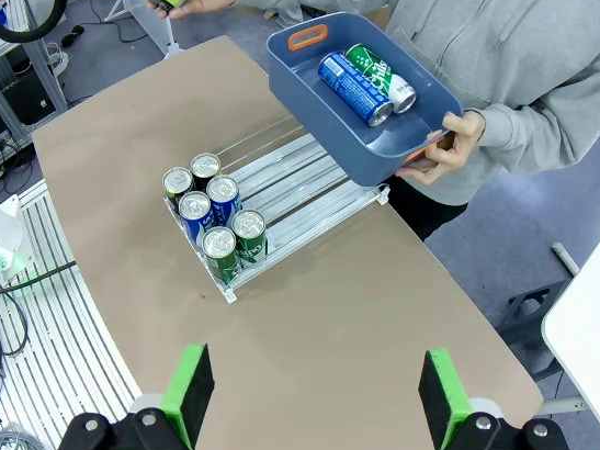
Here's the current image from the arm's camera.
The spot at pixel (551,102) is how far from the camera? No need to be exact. 0.53 metres
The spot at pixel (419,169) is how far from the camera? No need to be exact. 0.55 metres
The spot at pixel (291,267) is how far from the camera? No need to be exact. 0.72 metres
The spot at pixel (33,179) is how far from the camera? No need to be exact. 1.75 metres
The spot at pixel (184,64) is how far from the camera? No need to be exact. 0.95 metres
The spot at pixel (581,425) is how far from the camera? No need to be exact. 1.41 metres
